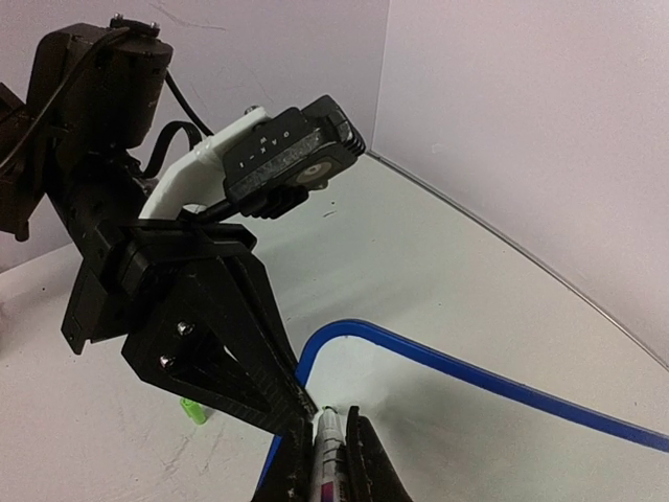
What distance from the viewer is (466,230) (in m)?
0.519

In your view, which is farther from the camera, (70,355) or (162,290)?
(70,355)

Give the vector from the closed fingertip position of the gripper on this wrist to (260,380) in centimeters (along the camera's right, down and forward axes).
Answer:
(-2.8, -0.1, 3.8)

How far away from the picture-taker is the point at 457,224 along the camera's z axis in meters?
0.529

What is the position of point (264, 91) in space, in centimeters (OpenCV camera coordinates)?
(-10.0, -25.8, 53.7)

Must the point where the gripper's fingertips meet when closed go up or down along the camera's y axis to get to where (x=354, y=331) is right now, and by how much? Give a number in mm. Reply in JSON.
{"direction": "up", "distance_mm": 22}

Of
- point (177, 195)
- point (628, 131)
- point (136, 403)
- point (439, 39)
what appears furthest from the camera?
point (439, 39)

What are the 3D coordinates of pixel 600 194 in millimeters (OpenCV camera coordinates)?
(372, -79, 389)

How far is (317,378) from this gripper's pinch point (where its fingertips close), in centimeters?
4.0

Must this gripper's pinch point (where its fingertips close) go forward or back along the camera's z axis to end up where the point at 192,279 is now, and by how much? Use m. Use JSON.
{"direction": "forward", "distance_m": 0.034}

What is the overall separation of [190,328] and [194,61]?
451 millimetres

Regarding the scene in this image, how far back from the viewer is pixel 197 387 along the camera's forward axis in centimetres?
13.9

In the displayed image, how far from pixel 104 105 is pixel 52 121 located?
0.031 metres

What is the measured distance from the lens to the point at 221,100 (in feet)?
1.650

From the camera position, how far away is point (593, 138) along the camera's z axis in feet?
1.220

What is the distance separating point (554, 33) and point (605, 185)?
21.6cm

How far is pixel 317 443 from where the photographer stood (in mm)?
85

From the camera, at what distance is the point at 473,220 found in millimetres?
541

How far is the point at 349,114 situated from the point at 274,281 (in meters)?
0.406

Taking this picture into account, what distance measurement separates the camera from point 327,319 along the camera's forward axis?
37.7 centimetres

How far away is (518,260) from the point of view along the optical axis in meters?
0.471

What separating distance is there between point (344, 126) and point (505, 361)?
0.330 m

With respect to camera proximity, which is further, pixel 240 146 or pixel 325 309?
pixel 325 309

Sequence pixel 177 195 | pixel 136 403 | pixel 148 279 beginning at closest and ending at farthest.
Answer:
pixel 148 279 < pixel 177 195 < pixel 136 403

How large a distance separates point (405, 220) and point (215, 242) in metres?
0.403

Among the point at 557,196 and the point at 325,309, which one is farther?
the point at 557,196

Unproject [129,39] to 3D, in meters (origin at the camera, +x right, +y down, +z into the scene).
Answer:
(-0.094, -0.101, 0.133)
